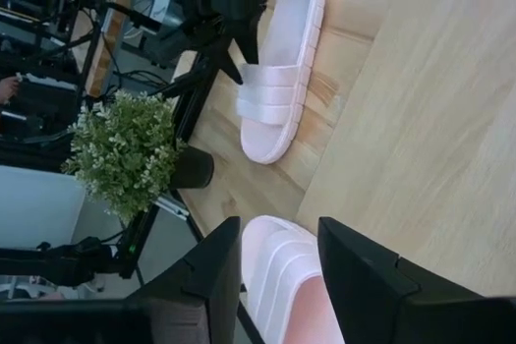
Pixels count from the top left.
The plant located at x=126, y=147 — how wide is it in reality (cm)? Answer in a sentence.
The plant located at x=126, y=147 measures 15.3 centimetres across.
Give the depth of the pale pink slide located at x=272, y=89 relative to the camera. Give it in cm. Answer in a sentence.
Seen from the camera, the pale pink slide located at x=272, y=89 lies at a depth of 39.0 centimetres.
